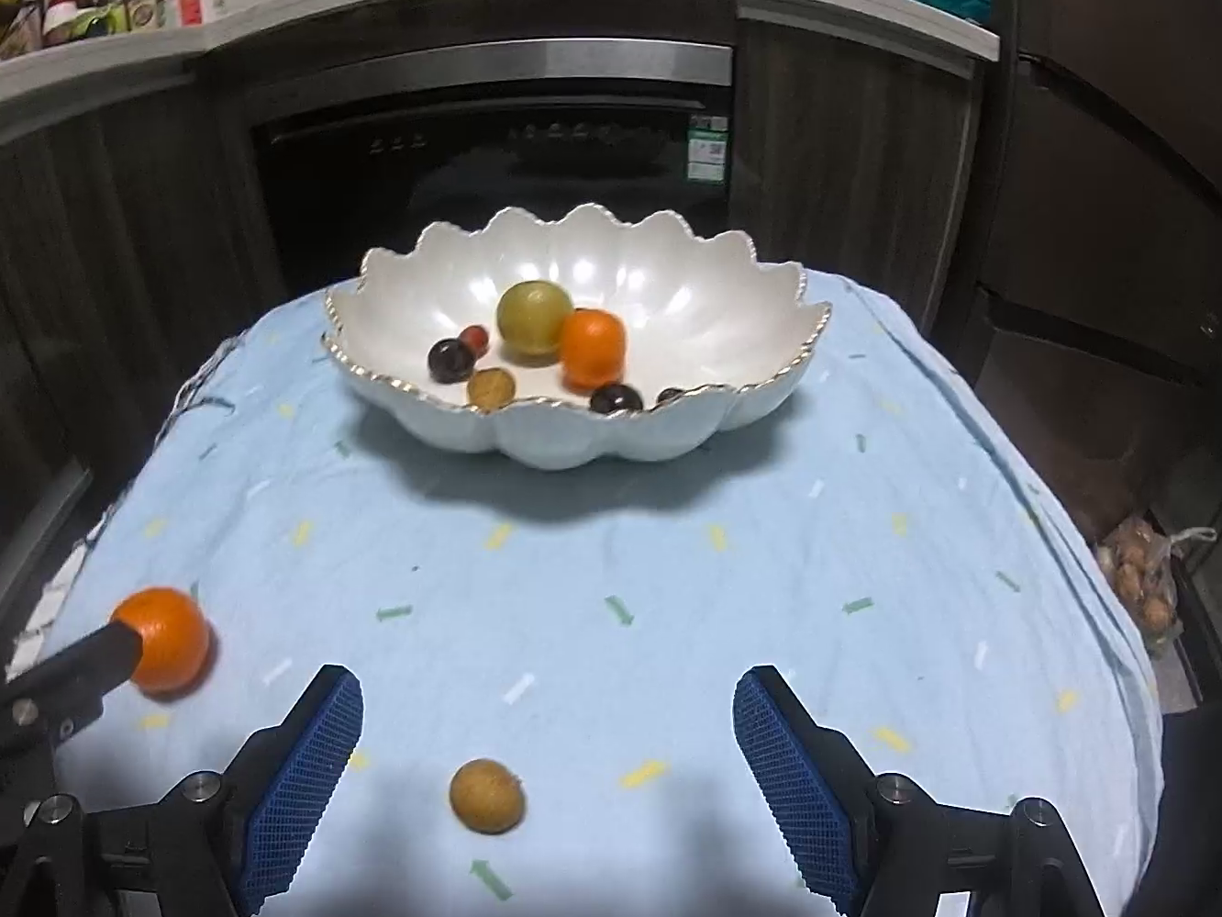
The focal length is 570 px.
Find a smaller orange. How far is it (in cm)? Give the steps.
Location: (593, 338)
Opposite edges: (559, 350), (625, 350)
Span in the image = 625 - 559 = 66 px
True span ≈ 3.5 cm
Distance from the camera = focal length * true span / span in the image = 570 * 3.5 / 66 = 30.2 cm
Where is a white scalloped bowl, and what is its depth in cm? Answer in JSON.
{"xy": [725, 326], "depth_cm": 33.8}
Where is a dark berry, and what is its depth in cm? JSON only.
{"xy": [449, 359], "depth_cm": 31.0}
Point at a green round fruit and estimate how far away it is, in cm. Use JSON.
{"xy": [531, 309], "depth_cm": 30.7}
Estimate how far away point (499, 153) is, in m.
0.55
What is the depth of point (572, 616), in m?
0.21
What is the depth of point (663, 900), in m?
0.13
